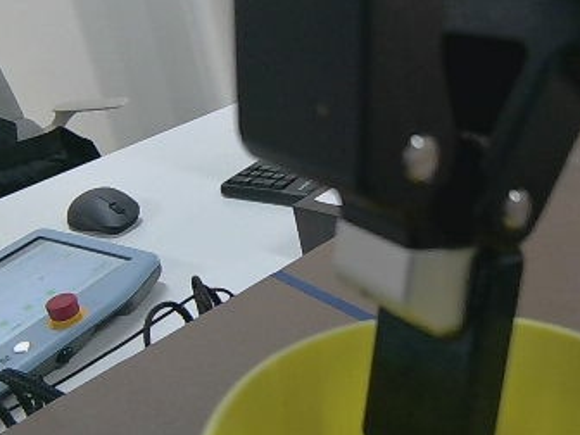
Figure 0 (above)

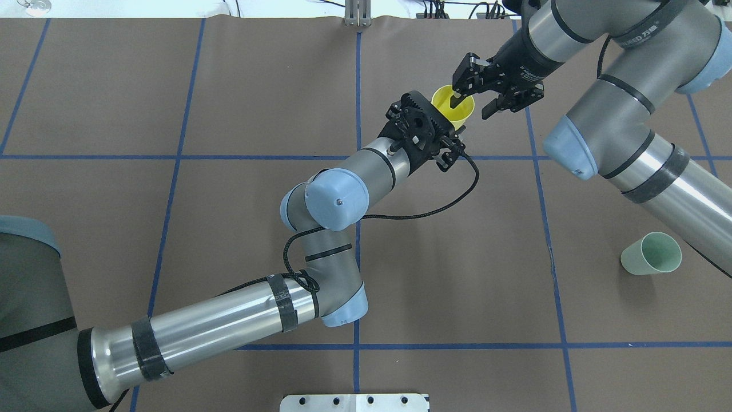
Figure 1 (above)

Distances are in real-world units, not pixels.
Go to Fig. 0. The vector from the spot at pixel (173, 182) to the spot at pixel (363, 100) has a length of 103 cm.
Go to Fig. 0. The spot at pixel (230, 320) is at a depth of 60 cm.
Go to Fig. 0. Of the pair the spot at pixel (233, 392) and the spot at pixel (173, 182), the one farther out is the spot at pixel (173, 182).
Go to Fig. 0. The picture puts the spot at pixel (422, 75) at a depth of 10 cm.
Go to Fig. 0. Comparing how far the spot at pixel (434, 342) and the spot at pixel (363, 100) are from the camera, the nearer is the spot at pixel (363, 100).
